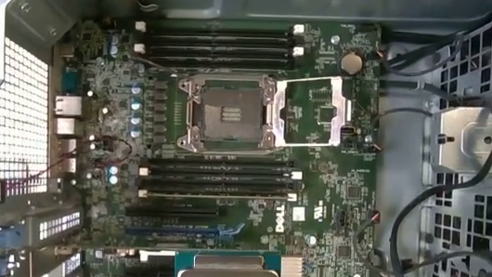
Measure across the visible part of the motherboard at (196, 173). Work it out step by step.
Real size ≈ 28.9 cm
Edge pixels: (79, 175), (374, 171)
Size in pixels = √((374 − 79)² + (175 − 171)²) = 295 px
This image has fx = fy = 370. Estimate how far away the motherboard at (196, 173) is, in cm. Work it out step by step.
Depth = focal length × real size ÷ size in pixels = 370 × 28.9 ÷ 295 = 36.2 cm
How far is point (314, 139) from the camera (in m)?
0.358
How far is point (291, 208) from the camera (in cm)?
36.1
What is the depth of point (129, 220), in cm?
36.2
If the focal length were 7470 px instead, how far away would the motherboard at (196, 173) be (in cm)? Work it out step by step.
Depth = focal length × real size ÷ size in pixels = 7470 × 28.9 ÷ 295 = 731.8 cm
